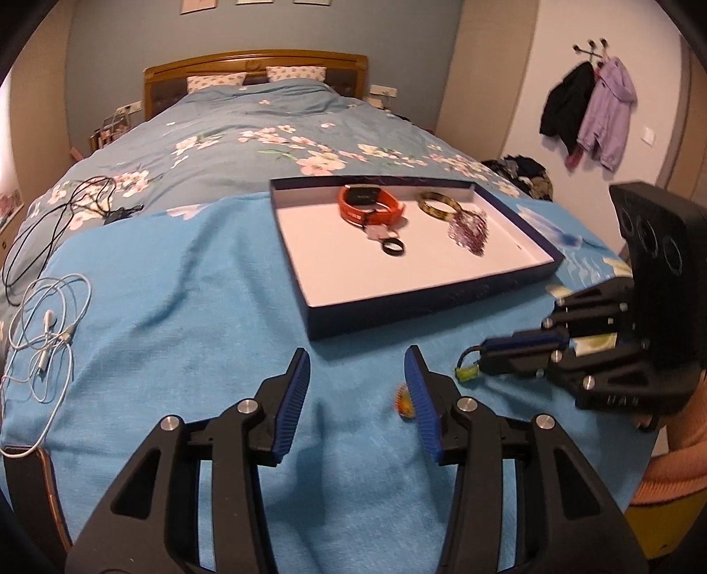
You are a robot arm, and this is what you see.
Taking depth into account, what's the distance between point [148, 431] and point [458, 85]?
a) 283.2 cm
b) 146.0 cm
c) 75.3 cm
a)
By how much does the camera's distance to point [458, 85] exceed its distance to point [520, 469]?
a) 302.3 cm
b) 110.8 cm
c) 183.0 cm
c)
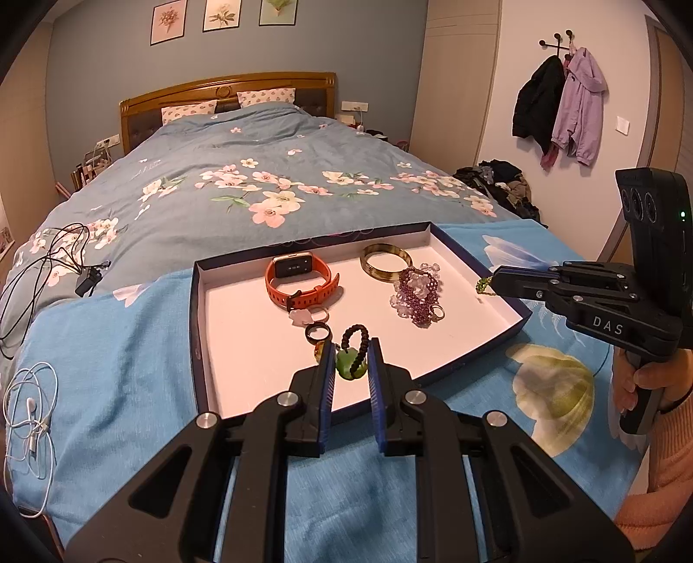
Taking depth into account, what's the distance between point [421, 97] and point [392, 385]?
a) 276.2 cm
b) 130.3 cm
a)
